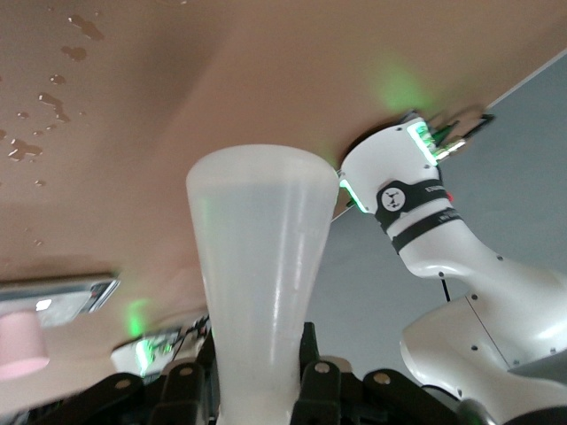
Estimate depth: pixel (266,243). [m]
0.127 meters.
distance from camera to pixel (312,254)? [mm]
137 millimeters.
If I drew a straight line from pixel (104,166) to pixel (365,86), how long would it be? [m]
0.347 meters.
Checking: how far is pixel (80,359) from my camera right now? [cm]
109.9 centimeters.
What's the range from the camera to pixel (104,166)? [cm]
40.2 centimeters.
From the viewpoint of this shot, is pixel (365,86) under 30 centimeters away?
No.
